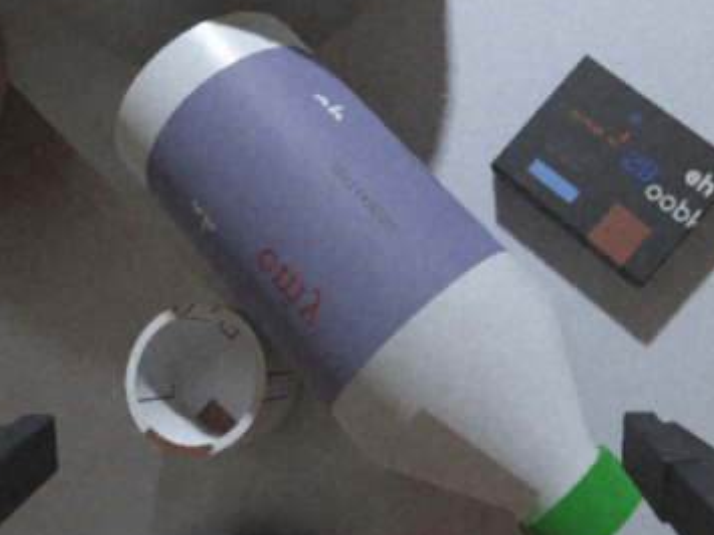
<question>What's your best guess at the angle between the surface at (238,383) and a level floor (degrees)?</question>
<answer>0</answer>
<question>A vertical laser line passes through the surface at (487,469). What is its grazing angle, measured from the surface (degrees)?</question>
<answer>52</answer>
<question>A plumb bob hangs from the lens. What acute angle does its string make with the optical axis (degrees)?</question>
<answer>17</answer>
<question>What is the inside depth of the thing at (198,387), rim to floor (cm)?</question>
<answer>2.6</answer>
